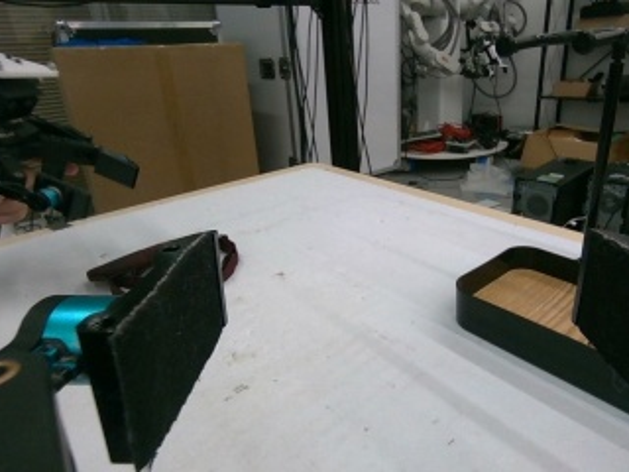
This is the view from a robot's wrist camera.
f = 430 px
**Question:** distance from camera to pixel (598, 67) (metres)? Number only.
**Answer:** 2.71

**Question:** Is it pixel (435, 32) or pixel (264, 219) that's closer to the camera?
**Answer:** pixel (264, 219)

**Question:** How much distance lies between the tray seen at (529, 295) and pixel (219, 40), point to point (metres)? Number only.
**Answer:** 2.18

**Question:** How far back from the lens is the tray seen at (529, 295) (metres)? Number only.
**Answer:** 0.31

